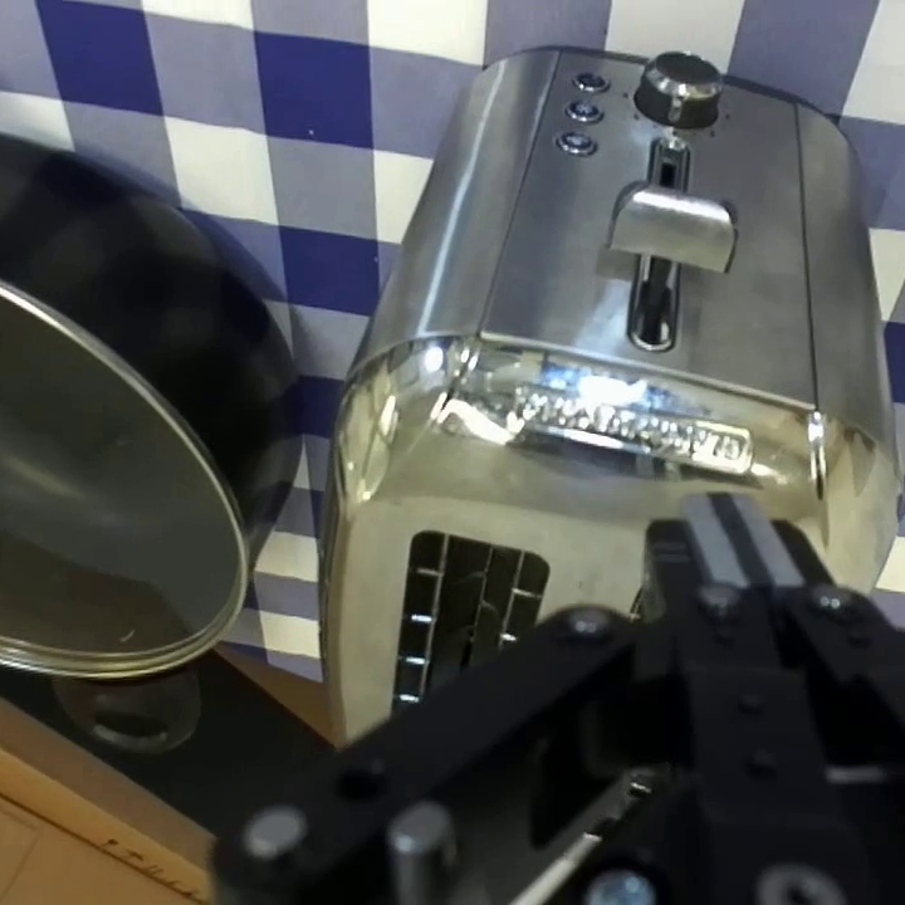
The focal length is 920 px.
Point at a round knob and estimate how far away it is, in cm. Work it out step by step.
Position in the image: (681, 83)
Opposite edges: (639, 82), (718, 98)
Apparent span = sqrt((718 - 639)^2 + (98 - 82)^2) = 81 px
Actual span ≈ 2.4 cm
Distance from the camera = focal length * actual span / apparent span = 920 * 2.4 / 81 = 27.3 cm
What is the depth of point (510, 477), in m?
0.220
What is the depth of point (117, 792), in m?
0.828
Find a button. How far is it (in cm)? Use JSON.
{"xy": [576, 142], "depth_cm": 27.2}
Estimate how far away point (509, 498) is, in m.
0.221
